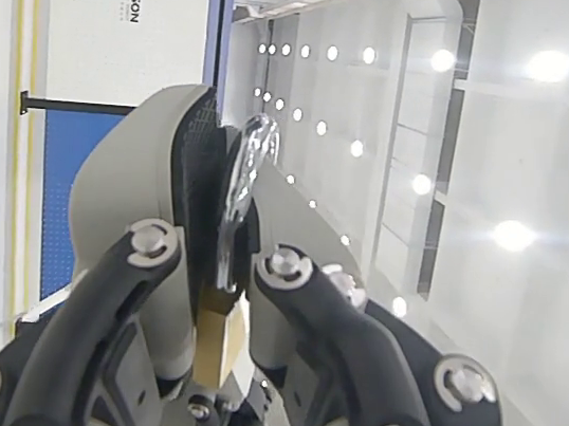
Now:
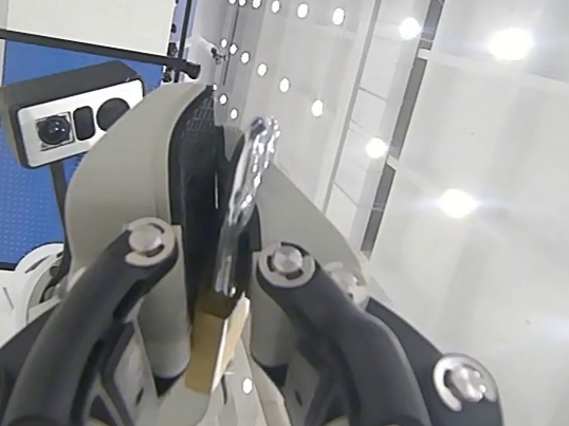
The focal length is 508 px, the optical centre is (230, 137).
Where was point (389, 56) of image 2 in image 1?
[425, 90]
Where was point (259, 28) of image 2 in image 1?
[291, 74]
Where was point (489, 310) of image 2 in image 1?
[561, 347]
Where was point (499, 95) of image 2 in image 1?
[544, 119]
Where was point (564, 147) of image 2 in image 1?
out of view
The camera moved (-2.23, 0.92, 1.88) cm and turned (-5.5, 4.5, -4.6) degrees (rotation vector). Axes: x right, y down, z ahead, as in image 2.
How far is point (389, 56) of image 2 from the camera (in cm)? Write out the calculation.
Match in image 1: (425, 90)
Lens distortion: small
With the camera's turn undone = (425, 90) rotated by (5.5, -4.5, 4.6) degrees = (388, 56)
Disparity in x = 388 - 389 = -1 px, too small to triangulate
Depth ~ 819.6 cm
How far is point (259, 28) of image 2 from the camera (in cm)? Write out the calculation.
Match in image 1: (291, 74)
Lens distortion: small
With the camera's turn undone = (291, 74) rotated by (5.5, -4.5, 4.6) degrees = (258, 28)
Disparity in x = 258 - 259 = -1 px, too small to triangulate
Depth ~ 1143.4 cm
